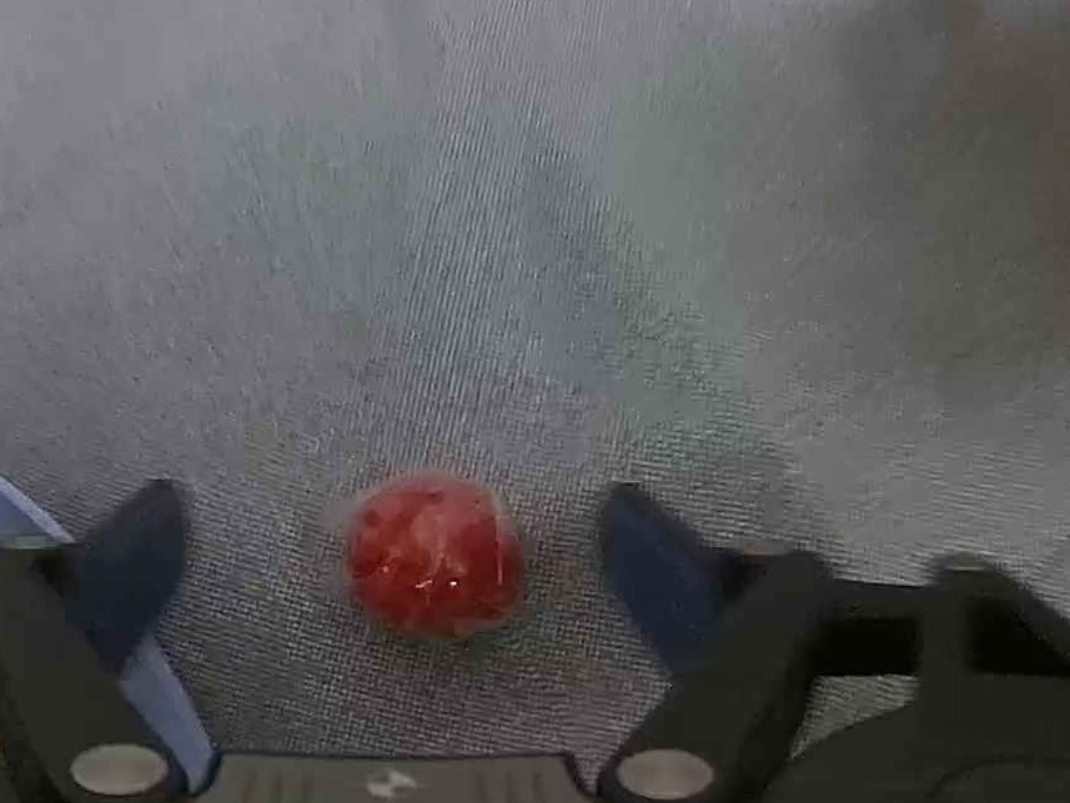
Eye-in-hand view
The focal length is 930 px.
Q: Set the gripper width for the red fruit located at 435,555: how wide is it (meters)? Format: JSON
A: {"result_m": 0.030}
